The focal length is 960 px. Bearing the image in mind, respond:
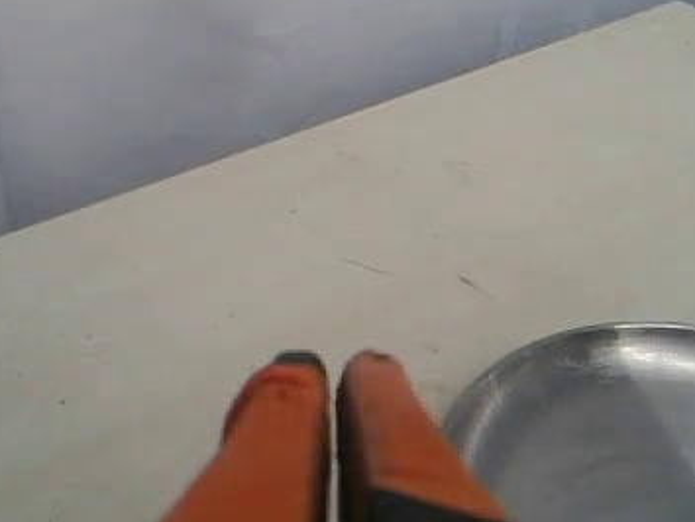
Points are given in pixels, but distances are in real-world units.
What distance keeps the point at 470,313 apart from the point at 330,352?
0.261 feet

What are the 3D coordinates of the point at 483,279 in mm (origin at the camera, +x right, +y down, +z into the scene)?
(75, 10, 534)

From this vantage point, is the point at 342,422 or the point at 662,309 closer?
the point at 342,422

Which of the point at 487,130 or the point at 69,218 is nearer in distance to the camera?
the point at 69,218

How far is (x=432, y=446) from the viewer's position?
9.5cm

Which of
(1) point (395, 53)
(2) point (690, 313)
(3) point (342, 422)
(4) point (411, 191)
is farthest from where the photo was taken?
(1) point (395, 53)

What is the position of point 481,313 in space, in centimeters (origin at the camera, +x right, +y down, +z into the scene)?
(7.0, 2.7, 51.3)

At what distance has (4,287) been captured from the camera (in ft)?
1.67

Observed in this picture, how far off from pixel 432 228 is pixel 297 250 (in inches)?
3.25

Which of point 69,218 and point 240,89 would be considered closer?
point 69,218

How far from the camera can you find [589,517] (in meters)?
0.42

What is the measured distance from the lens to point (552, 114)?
67.6 cm

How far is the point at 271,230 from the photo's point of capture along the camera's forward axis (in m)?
0.56

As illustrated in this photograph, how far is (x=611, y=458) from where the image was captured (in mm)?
439

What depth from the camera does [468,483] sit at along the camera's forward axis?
90 millimetres

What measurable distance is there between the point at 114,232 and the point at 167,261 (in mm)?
41

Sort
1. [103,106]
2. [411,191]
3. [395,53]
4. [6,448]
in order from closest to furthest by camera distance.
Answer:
[6,448] < [411,191] < [103,106] < [395,53]

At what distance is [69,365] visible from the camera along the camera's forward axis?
1.537 ft

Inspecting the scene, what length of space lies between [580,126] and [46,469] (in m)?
0.42

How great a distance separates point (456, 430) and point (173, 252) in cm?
19.5

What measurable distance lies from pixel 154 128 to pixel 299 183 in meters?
0.16

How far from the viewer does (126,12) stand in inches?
24.96

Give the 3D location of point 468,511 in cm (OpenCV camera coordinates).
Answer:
(1.0, 2.1, 8.4)
